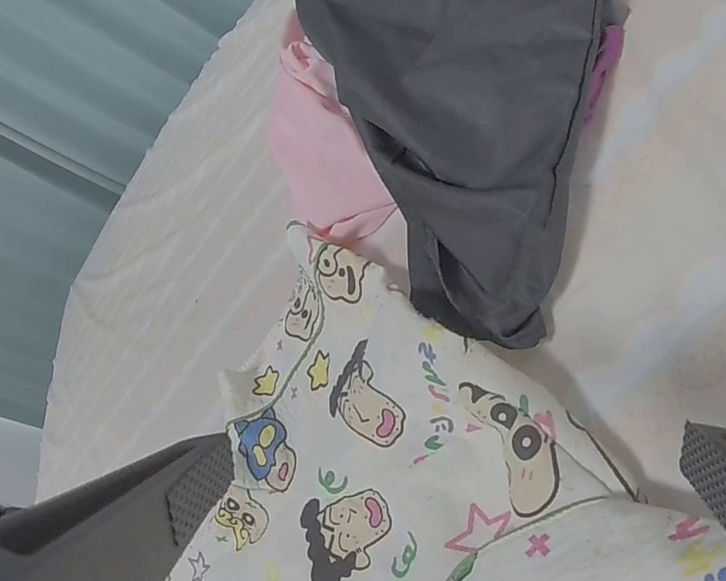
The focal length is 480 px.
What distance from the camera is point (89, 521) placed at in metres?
0.06

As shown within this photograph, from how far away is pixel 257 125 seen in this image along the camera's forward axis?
21.03 inches

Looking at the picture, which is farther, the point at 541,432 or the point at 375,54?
the point at 375,54

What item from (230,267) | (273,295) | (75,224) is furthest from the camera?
(75,224)

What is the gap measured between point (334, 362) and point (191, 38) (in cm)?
129.2

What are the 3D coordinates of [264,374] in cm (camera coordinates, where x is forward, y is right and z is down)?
(32.7, -6.7, 5.7)

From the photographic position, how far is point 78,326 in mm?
1072

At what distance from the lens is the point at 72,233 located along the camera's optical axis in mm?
1537

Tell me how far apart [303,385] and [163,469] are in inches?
8.31

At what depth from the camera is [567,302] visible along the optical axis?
0.18 meters

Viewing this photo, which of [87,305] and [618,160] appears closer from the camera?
[618,160]

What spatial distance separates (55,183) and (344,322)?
1549 millimetres

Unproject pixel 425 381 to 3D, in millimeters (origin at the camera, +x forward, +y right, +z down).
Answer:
(198, 25, 38)

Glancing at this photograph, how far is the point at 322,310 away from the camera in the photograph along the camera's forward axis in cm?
29.4

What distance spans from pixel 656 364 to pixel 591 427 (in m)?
0.03

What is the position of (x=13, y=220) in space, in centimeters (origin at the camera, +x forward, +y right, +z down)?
(144.2, -119.0, -18.6)

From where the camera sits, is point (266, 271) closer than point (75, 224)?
Yes

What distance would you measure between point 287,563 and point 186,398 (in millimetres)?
223

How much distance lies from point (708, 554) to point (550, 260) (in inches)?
4.33

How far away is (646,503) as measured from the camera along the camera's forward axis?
0.13m

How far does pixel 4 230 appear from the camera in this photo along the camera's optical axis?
4.767ft

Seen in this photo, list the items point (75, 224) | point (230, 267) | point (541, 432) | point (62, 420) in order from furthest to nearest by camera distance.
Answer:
point (75, 224) > point (62, 420) > point (230, 267) > point (541, 432)

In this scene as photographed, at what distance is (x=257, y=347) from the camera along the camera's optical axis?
13.91 inches
